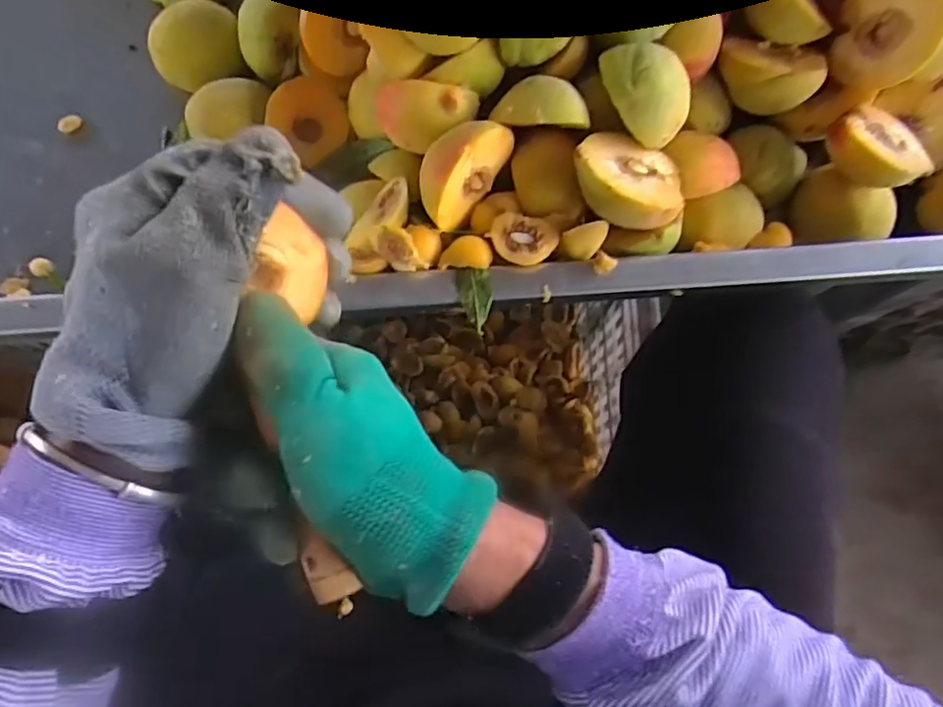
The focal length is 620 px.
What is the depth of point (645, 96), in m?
0.341
